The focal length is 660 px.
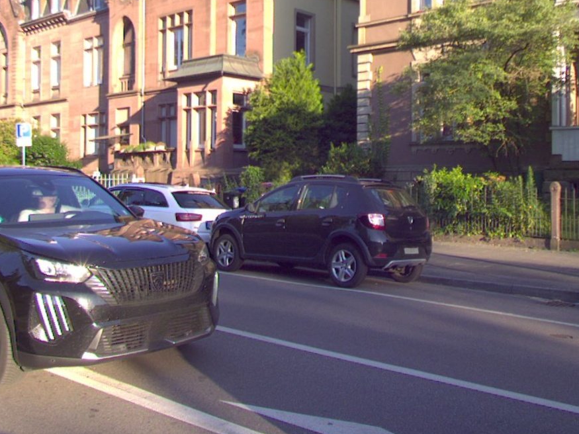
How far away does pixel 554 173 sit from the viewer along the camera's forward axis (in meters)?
17.1

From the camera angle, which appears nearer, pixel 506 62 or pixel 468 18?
pixel 468 18

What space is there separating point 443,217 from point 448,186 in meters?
0.71

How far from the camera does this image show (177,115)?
27.3 meters

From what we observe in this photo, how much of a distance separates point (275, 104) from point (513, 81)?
9123 millimetres

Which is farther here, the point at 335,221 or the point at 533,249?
the point at 533,249

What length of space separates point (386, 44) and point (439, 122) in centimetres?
475

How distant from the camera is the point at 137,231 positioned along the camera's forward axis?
496 centimetres

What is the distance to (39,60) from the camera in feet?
127

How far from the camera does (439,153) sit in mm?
20207

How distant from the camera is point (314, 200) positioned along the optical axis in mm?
10222

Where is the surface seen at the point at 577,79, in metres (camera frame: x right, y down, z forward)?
(7.05, -3.29, 15.87)

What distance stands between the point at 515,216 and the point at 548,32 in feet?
13.0

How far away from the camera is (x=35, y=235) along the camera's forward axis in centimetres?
475

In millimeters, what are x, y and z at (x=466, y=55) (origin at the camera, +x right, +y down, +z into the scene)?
(4293, -3791, 15669)

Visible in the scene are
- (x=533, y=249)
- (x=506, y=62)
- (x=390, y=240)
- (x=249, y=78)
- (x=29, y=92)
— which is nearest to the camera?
(x=390, y=240)

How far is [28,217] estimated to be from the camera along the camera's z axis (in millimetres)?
6146

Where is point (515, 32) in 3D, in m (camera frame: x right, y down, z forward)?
(4.88, -3.87, 13.93)

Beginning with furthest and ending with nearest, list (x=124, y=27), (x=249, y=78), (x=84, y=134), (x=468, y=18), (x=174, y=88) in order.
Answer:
(x=84, y=134)
(x=124, y=27)
(x=174, y=88)
(x=249, y=78)
(x=468, y=18)

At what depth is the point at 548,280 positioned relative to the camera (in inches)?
401

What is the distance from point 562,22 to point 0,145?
1153 inches

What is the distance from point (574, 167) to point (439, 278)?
8.14 metres
